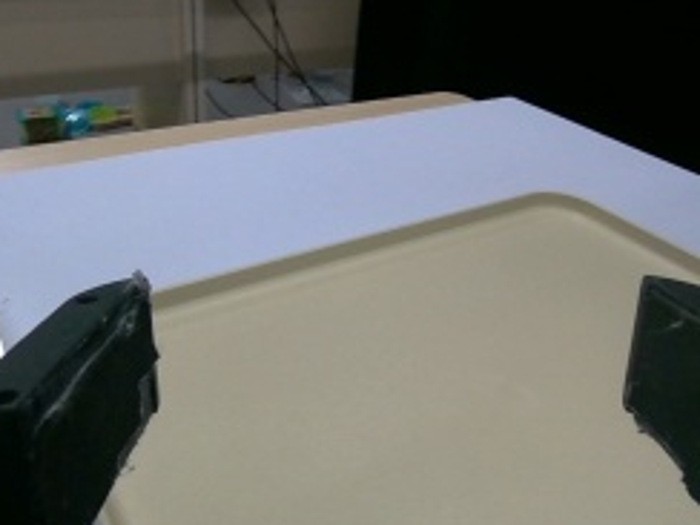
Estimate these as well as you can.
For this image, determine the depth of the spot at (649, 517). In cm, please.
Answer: 25.4
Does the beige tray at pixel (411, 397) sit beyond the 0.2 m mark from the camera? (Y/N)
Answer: Y
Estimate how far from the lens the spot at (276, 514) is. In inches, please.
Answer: 9.4
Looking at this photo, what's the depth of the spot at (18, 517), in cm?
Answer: 6.5
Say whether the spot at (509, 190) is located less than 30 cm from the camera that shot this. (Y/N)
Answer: N
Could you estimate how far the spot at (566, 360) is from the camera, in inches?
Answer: 13.3
